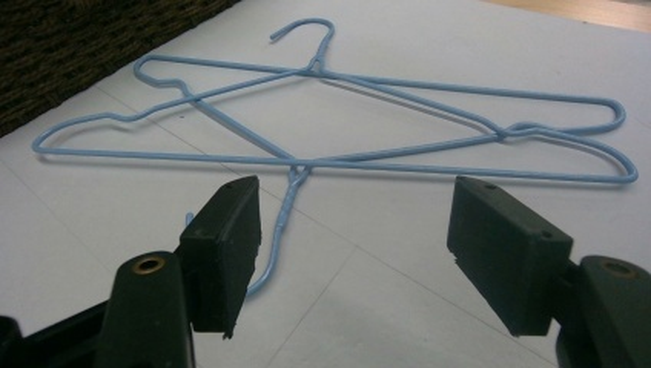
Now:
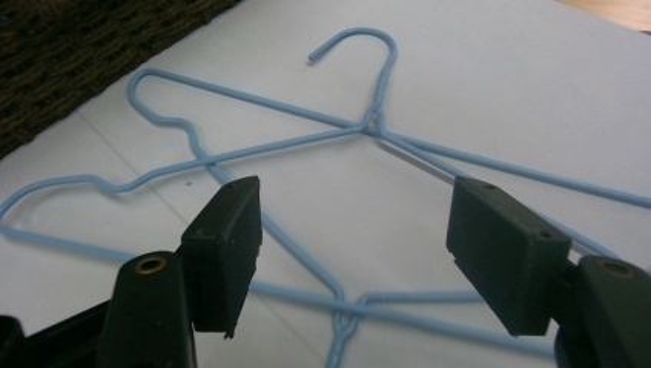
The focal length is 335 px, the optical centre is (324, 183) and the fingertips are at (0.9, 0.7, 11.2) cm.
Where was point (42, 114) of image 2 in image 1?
[69, 83]
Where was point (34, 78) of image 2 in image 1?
[66, 55]
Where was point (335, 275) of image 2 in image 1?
[290, 151]
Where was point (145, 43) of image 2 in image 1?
[147, 38]
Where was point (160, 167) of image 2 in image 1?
[157, 105]
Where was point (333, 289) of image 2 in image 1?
[289, 158]
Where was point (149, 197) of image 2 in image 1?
[152, 127]
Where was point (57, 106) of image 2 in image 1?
[80, 78]
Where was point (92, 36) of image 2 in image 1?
[109, 28]
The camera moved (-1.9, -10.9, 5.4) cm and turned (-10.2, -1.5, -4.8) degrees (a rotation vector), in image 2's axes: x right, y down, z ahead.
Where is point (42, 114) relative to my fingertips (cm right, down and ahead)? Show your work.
Same point in image 1: (69, 83)
Lens distortion: small
Corrected for the turn = (69, 83) rotated by (10.2, 1.5, 4.8) degrees = (76, -6)
Shift in y = -6 - 114 = -120 px
Pixels from centre = -6 - 183 = -189 px
Depth = (focal length × move down - pixels from centre × move ahead) / shift = (335 × (-10.9) - (-189) × 5.4) / (-120) = (-3651.5 - (-1020.6)) / (-120) = -2630.9 / (-120) = 21.9 cm
Right of the camera ≈ -18.7 cm
Down from the camera ≈ -4.6 cm
Offset = (right, down, depth) - fingertips = (-18.7, -4.6, 21.9) - (0.9, 0.7, 11.2) = (-19.6, -5.3, 10.7) cm
Is that point where the fingertips would close? no
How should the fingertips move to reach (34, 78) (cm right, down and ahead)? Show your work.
Same point in image 1: (66, 55)
Lens distortion: small
Corrected for the turn = (66, 55) rotated by (10.2, 1.5, 4.8) degrees = (71, -39)
Shift in y = -39 - 78 = -117 px
Pixels from centre = -39 - 183 = -222 px
Depth = (focal length × move down - pixels from centre × move ahead) / shift = (335 × (-10.9) - (-222) × 5.4) / (-117) = (-3651.5 - (-1198.8)) / (-117) = -2452.7 / (-117) = 21.0 cm
Right of the camera ≈ -18.4 cm
Down from the camera ≈ -6.6 cm
Offset = (right, down, depth) - fingertips = (-18.4, -6.6, 21.0) - (0.9, 0.7, 11.2) = (-19.3, -7.3, 9.8) cm
Is that point where the fingertips would close? no
